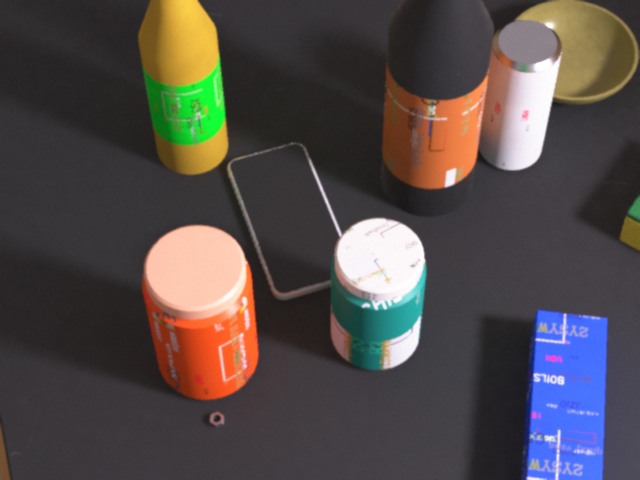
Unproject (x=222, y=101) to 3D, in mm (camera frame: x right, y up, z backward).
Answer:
(-79, 112, -1127)

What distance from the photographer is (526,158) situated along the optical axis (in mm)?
1150

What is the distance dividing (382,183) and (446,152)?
0.10 m

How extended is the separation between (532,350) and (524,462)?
89 millimetres

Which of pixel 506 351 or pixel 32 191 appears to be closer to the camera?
pixel 506 351

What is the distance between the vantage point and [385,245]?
987 millimetres

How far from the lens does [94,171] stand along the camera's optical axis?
1169 mm

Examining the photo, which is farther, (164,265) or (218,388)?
(218,388)

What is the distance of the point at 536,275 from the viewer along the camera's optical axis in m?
1.11

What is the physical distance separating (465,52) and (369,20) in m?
0.29

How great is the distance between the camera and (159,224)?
1.14 m

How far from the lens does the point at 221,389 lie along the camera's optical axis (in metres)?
1.03

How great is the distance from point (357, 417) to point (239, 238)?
0.19 m

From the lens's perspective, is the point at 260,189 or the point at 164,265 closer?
the point at 164,265

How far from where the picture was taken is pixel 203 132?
1.12 metres

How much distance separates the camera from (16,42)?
1.25 m

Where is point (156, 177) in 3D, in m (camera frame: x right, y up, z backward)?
(-0.137, 0.052, -1.165)

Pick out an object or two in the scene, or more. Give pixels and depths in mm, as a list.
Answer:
- can (518, 93): 1078 mm
- phone (287, 218): 1131 mm
